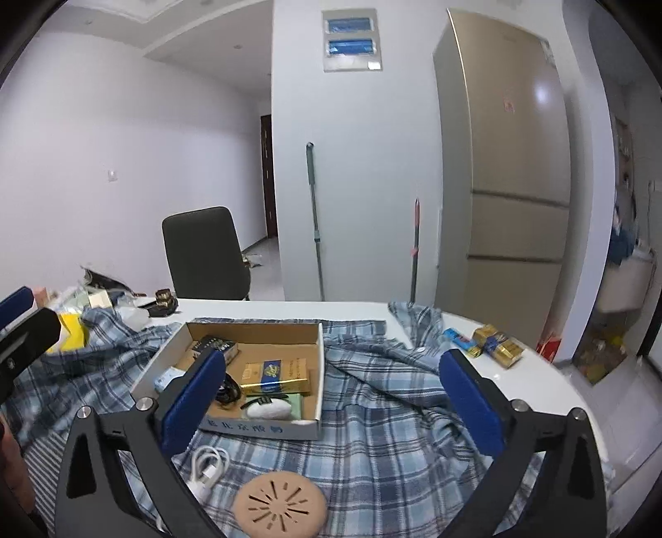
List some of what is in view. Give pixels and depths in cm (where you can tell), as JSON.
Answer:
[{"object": "round tan coaster", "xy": [280, 503]}, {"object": "black chair", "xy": [204, 253], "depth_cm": 109.7}, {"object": "gold-and-blue pack", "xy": [274, 375], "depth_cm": 30.1}, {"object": "white cable", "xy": [208, 462]}, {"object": "shallow cardboard box", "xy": [264, 428], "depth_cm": 22.3}, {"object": "blue plaid shirt", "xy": [393, 414], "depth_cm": 26.0}]

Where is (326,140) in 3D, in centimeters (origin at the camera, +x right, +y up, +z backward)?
(-1.6, 74.8, -126.8)

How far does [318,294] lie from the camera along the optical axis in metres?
1.609

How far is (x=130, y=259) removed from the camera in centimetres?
159.1

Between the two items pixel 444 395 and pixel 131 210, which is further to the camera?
pixel 131 210

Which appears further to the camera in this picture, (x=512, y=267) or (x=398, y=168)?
(x=398, y=168)

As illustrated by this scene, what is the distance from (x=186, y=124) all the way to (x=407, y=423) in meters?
2.943

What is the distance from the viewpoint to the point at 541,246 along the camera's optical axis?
2.557ft

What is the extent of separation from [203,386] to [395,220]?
1.391 metres

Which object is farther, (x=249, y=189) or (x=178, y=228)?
(x=249, y=189)

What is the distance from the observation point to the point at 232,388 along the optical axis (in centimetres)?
28.4

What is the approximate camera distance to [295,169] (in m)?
1.352

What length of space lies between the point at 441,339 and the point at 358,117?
4.144ft

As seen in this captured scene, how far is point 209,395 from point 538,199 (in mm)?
1135

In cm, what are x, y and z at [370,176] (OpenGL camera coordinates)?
(22.3, 54.5, -129.9)

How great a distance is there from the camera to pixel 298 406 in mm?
270

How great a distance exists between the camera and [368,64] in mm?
1048

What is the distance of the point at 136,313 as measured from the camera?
1.408 ft
